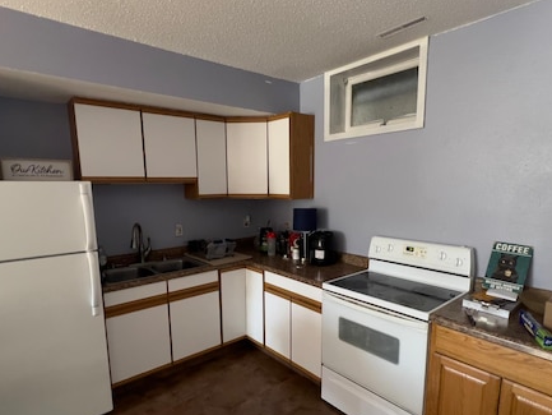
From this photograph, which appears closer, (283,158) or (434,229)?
(434,229)

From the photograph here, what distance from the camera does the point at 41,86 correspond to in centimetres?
206

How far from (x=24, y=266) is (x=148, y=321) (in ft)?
2.90

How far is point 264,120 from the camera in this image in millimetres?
2949

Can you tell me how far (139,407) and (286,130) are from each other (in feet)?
7.77

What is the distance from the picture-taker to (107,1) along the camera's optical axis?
67.3 inches

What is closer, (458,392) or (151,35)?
(458,392)

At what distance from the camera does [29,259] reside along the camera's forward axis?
1.80 meters

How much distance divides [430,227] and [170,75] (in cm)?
203

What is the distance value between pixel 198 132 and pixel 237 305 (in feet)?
5.09

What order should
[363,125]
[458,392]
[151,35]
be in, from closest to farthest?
[458,392] < [151,35] < [363,125]

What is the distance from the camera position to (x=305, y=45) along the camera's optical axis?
2.23m

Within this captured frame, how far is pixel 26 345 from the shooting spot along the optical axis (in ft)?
5.83

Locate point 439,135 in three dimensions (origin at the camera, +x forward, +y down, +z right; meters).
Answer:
(2.09, -0.44, 1.05)

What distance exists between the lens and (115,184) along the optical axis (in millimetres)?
2689

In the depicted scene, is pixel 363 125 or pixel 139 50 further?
pixel 363 125

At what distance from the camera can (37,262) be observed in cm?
182

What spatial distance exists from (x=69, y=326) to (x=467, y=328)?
7.23 feet

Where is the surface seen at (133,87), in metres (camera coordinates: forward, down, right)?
(2.14, -0.74, -0.90)

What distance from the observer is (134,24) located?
1941 mm

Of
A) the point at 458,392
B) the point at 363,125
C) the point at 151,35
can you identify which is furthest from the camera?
the point at 363,125

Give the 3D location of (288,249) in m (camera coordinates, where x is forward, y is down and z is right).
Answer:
(2.93, 0.40, 0.12)

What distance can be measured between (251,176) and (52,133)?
1.53 metres
